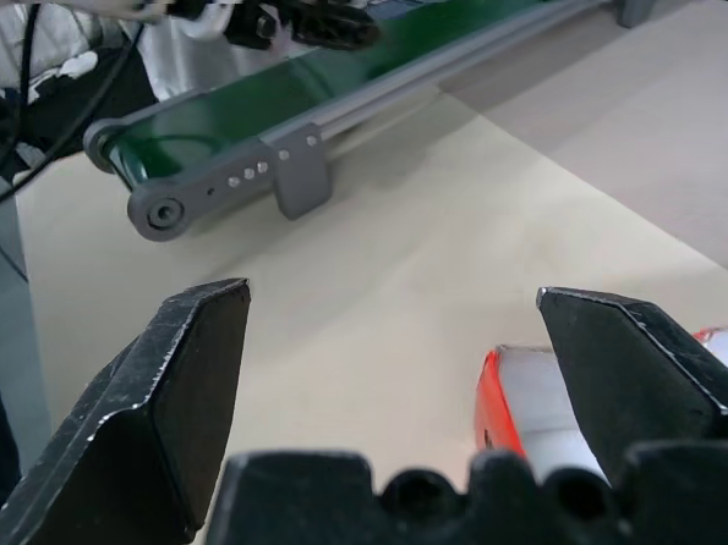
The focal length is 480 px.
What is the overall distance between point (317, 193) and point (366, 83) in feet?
0.312

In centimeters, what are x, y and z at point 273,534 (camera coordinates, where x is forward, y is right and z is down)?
(4.3, -0.8, 2.4)

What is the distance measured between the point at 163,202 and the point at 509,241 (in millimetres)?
223

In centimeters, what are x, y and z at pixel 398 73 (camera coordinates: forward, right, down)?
(38.6, 2.7, -15.9)

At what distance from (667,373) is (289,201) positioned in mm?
316

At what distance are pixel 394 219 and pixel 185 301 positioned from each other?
280mm

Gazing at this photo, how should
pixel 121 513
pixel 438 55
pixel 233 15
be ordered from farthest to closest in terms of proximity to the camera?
pixel 438 55
pixel 233 15
pixel 121 513

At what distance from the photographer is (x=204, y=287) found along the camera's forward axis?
0.292ft

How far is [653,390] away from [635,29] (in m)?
0.565

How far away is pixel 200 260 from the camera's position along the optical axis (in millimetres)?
341

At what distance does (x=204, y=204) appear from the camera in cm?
31.9

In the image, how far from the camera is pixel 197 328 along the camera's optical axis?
7.2 cm

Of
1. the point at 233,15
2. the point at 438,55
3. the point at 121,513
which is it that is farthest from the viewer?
the point at 438,55

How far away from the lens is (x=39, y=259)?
366mm

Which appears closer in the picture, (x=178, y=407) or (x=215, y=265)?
(x=178, y=407)

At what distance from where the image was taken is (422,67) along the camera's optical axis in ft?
1.302

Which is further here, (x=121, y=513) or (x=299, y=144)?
(x=299, y=144)

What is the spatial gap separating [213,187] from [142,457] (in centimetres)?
27.9

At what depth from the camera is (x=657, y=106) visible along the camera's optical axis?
0.410m

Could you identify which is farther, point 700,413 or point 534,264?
point 534,264

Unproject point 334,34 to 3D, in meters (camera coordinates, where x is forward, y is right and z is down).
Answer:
(0.329, -0.020, -0.163)

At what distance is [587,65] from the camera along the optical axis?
1.530 ft

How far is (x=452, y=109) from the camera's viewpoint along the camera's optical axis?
0.440m
